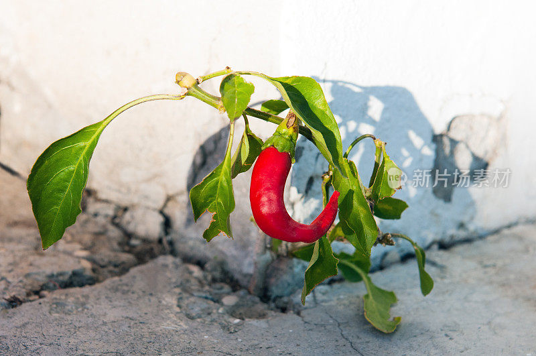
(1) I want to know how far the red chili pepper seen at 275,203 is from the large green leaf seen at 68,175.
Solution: About 104 millimeters, straight-line.
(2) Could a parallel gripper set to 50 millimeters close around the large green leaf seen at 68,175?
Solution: yes
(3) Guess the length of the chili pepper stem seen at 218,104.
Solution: My estimate is 73 millimeters.
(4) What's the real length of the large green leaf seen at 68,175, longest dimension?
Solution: Around 87 millimeters long.
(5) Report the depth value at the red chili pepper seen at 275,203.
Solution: The camera is 327 millimeters from the red chili pepper seen at 275,203.
